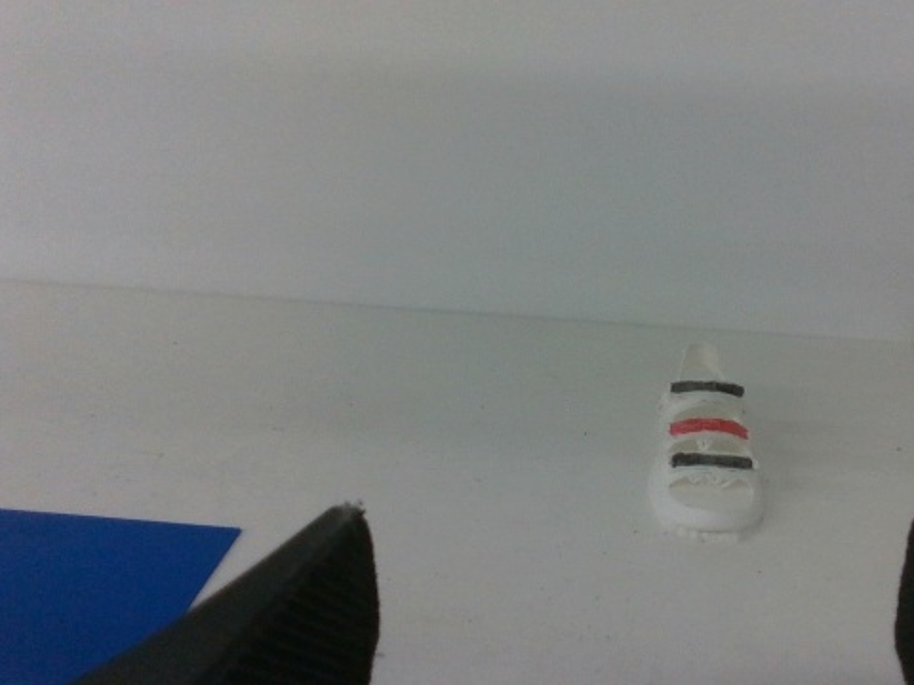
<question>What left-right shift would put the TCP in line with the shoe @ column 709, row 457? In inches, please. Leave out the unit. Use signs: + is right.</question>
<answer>+2.0</answer>
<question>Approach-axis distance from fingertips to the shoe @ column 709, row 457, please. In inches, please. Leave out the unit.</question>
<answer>10.9</answer>
